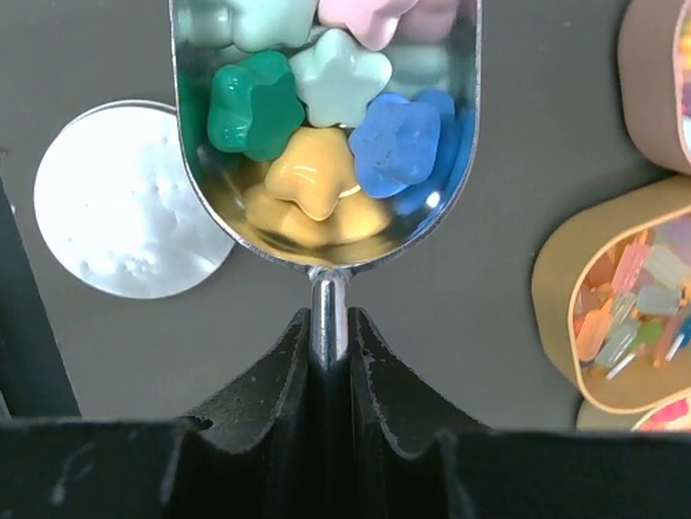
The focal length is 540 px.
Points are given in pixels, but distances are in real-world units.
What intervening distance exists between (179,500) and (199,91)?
0.079 m

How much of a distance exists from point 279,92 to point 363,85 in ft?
0.050

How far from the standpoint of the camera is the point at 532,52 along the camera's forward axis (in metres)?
0.245

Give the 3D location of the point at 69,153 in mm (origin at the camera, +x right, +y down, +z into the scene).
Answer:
(-109, -42, 211)

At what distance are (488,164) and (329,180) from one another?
17.9cm

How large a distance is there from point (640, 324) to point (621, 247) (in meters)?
0.049

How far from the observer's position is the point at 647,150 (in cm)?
25.6

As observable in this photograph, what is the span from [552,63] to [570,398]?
19.1 cm

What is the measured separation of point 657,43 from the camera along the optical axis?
221mm

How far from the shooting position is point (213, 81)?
96mm

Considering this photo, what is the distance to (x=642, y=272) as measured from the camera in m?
0.282

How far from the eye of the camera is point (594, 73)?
0.254 meters

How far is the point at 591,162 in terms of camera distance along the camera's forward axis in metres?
0.269

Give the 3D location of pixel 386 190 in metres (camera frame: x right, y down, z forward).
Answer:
(0.008, -0.013, 0.099)

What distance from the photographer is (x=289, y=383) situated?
0.095m

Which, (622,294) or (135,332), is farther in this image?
(622,294)

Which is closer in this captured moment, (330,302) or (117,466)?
(117,466)

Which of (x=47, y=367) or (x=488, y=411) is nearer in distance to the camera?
(x=47, y=367)

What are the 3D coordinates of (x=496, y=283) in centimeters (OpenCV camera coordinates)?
(7.9, 1.3, 28.2)

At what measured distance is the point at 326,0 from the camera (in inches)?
3.78

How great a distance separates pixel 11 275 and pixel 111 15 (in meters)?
0.121

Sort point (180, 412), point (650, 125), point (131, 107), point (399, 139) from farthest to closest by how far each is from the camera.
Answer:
point (180, 412)
point (650, 125)
point (131, 107)
point (399, 139)

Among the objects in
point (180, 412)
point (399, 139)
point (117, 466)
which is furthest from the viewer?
point (180, 412)
